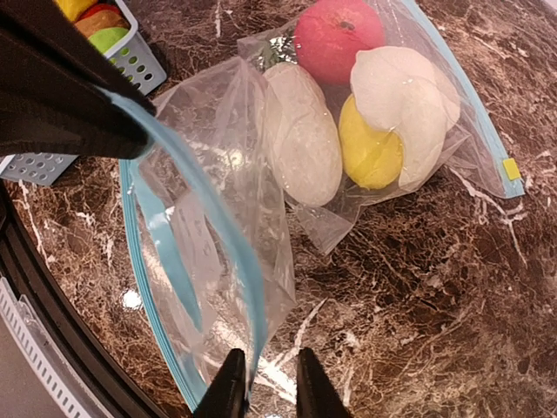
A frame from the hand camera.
gripper pushed 9cm where it points... still short of the bag @ (378, 77)? True or false?
True
Sideways and up-down adjustment to point the claw at the bag @ (378, 77)? In centimeters, please.
Right by 6.5cm, up by 9.0cm
Is the basket @ (132, 57) still farther away than 40cm along the line the tool tip is pointing? True or false?
False
How far must I push the gripper forward so the fingertips line up with the red fruit @ (335, 30)? In centimeters, please.
16.7cm
How far across, left or right, is the red fruit @ (335, 30) from the jaws? In centimeters, please.
Right by 4.7cm
How far do I shift left or right to line up with the basket @ (132, 57)? In centimeters, please.
Left by 12.2cm
Which way, up or down in its own camera frame, should the end effector shift to point directly at the basket @ (132, 57)?
Up
